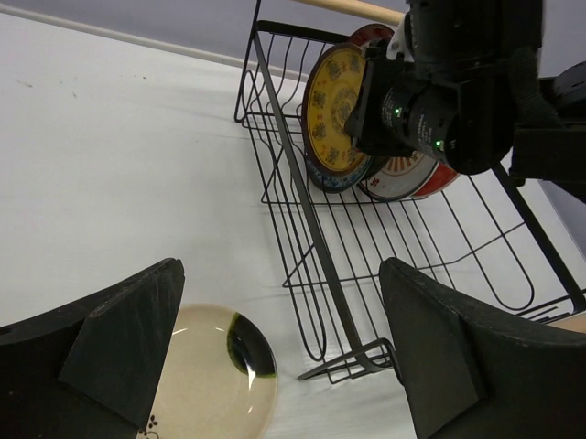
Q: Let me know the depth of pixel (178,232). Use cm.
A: 42.3 centimetres.
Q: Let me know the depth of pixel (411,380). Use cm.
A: 11.4 centimetres.
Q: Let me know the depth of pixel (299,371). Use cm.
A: 39.3 centimetres.
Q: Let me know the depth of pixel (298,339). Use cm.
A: 41.1 centimetres.
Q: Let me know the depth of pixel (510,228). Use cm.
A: 67.3 centimetres.
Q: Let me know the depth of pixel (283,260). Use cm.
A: 45.4 centimetres.
